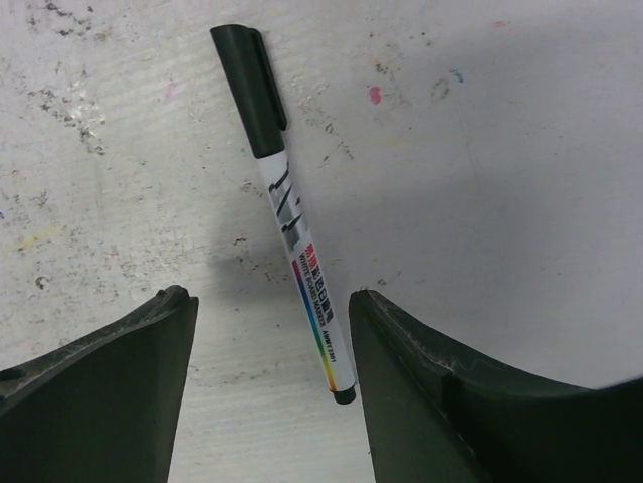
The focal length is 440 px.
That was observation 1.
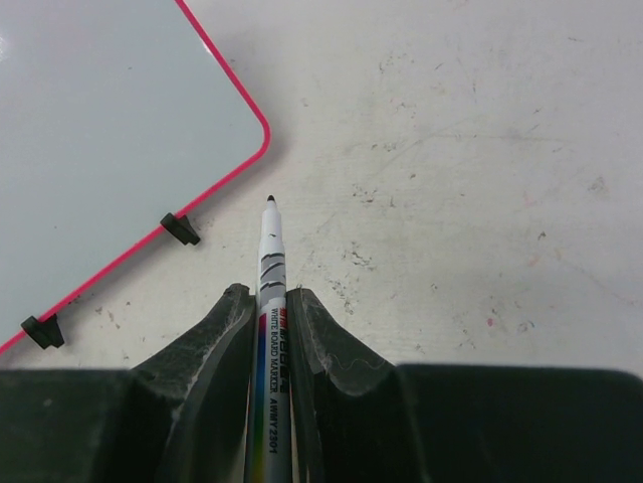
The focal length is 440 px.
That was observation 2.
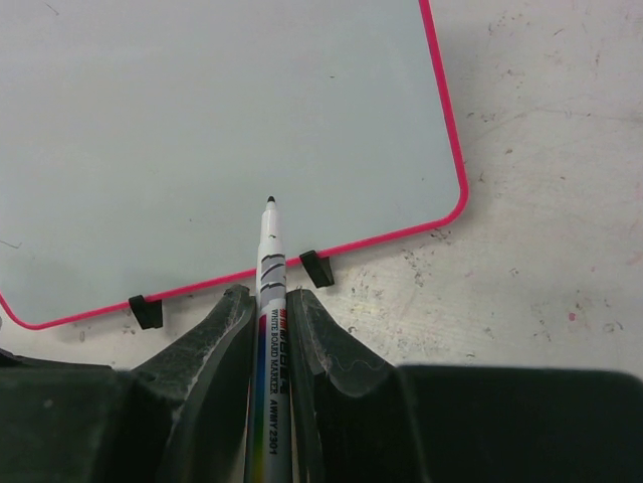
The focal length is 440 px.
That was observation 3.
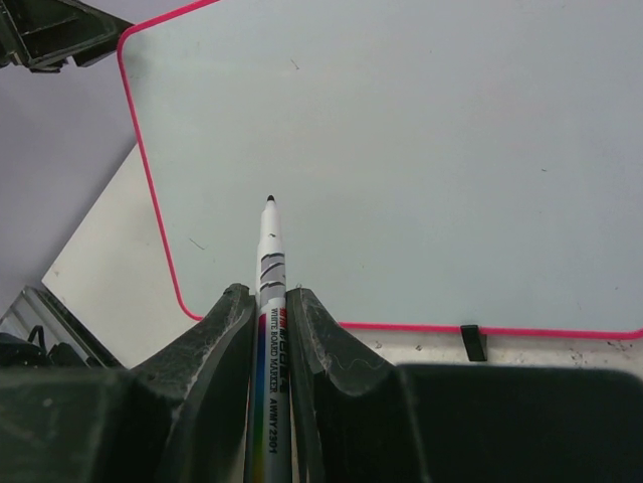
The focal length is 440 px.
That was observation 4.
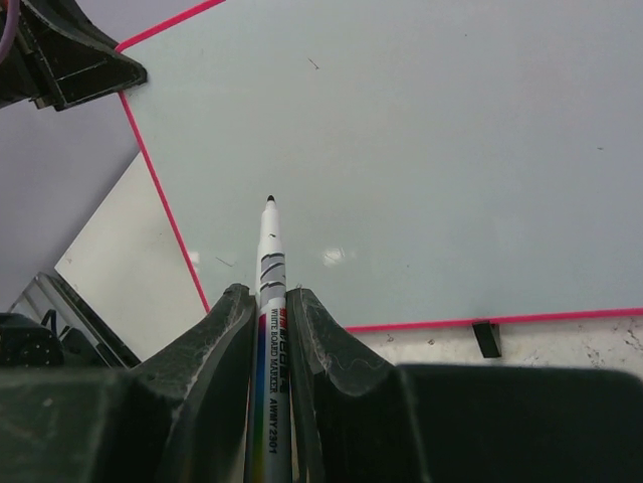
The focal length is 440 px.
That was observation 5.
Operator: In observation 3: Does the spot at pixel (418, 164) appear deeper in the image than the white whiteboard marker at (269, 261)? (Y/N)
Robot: Y.
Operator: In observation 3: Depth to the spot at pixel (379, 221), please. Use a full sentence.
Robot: The spot at pixel (379, 221) appears at a camera distance of 33.1 cm.
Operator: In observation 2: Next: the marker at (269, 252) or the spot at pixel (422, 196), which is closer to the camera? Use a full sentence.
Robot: In the depth comparison of the marker at (269, 252) and the spot at pixel (422, 196), the closer one is the marker at (269, 252).
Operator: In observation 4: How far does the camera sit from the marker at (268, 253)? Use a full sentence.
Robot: Along the camera's viewing axis, the marker at (268, 253) is 15.0 cm out.
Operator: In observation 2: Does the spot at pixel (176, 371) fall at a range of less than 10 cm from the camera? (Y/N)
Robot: Y.
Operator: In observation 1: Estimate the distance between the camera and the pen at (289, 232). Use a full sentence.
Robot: The camera is separated from the pen at (289, 232) by 15.2 cm.
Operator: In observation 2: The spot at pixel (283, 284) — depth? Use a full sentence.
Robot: Measured from the camera, the spot at pixel (283, 284) is 13.9 cm away.
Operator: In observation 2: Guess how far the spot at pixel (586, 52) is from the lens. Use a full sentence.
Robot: Along the camera's viewing axis, the spot at pixel (586, 52) is 37.9 cm out.
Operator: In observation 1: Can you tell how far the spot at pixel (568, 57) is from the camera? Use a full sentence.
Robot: The spot at pixel (568, 57) appears at a camera distance of 14.0 cm.
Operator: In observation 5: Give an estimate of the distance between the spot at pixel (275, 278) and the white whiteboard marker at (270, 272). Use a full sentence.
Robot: Measured point to point, the spot at pixel (275, 278) and the white whiteboard marker at (270, 272) are 0.3 cm apart.
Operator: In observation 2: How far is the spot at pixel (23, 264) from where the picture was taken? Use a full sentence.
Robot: The distance between the camera and the spot at pixel (23, 264) comes out to 35.8 cm.
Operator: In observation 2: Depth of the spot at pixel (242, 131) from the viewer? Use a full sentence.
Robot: The distance between the camera and the spot at pixel (242, 131) comes out to 38.1 cm.
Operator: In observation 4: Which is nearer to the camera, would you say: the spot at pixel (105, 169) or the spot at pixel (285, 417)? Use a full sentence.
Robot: The spot at pixel (105, 169) and the spot at pixel (285, 417) differ in depth, and the closer of them is the spot at pixel (285, 417).
